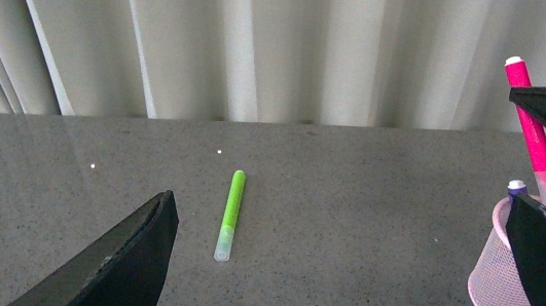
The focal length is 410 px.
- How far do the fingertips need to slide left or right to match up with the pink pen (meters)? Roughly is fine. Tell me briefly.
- About 0.15 m right.
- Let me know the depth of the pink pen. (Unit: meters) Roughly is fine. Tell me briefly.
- Somewhere near 0.31 m.
